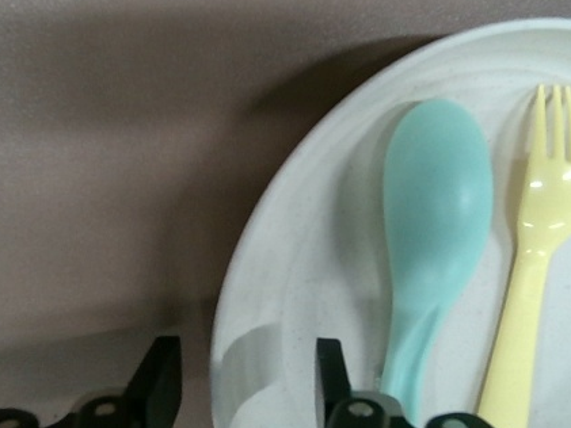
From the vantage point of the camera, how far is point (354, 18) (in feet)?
0.492

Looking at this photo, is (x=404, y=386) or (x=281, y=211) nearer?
(x=281, y=211)

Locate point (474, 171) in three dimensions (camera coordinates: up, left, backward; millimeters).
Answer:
(13, -55, -153)

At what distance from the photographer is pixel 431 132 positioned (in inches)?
6.06

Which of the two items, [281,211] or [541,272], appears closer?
[281,211]

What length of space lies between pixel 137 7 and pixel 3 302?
88mm

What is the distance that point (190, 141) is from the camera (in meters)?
0.147

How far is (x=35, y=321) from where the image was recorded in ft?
0.487

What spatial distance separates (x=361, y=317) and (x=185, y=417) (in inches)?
2.59

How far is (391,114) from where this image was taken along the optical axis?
16.0cm

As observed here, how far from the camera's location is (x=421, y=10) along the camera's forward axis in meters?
0.155

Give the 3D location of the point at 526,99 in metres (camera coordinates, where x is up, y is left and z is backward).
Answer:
(0.038, -0.080, -0.172)

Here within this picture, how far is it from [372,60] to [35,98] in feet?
0.310

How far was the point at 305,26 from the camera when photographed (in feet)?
0.483

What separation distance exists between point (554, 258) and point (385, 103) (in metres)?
0.093

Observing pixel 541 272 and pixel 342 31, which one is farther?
pixel 541 272

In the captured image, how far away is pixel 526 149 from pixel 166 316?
0.427ft

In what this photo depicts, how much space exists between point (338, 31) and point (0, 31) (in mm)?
89

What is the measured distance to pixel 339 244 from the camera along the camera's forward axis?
169 millimetres

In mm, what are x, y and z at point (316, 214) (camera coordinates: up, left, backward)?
(0, -10, -163)

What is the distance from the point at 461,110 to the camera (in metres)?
0.159
